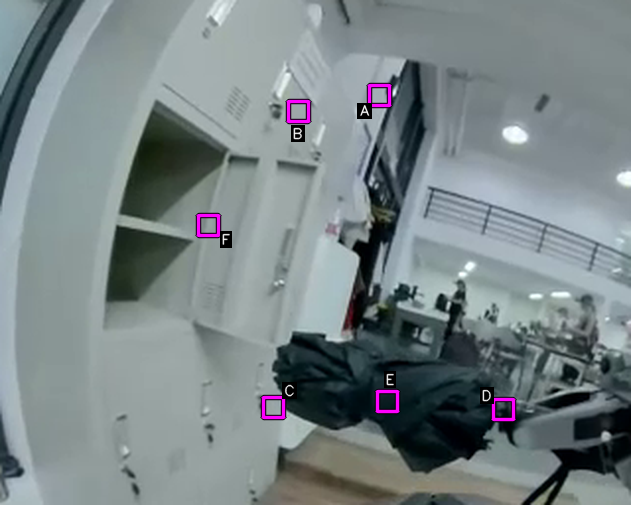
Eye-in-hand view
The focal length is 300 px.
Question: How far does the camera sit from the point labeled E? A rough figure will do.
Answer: 0.23m

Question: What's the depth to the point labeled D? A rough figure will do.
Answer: 0.19m

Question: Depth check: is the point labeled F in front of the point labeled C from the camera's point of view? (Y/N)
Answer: Y

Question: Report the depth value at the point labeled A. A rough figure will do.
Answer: 2.71m

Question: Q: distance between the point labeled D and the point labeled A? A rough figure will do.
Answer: 2.99m

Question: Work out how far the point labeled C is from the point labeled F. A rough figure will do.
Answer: 0.81m

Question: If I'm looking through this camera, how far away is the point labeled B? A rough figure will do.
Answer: 0.99m

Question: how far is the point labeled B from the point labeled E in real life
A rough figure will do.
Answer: 0.96m

